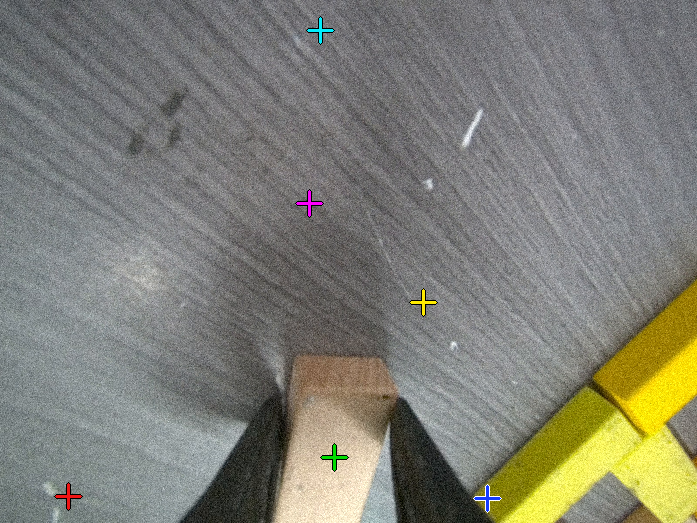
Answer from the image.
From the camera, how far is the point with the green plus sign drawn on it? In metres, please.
approx. 0.087 metres
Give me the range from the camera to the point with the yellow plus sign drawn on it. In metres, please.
approx. 0.097 metres
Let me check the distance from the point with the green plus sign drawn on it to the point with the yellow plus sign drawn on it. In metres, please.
approx. 0.051 metres
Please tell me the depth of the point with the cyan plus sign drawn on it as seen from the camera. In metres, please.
approx. 0.064 metres
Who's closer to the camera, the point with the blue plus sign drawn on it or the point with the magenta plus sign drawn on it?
the point with the magenta plus sign drawn on it
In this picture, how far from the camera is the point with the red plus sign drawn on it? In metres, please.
approx. 0.085 metres
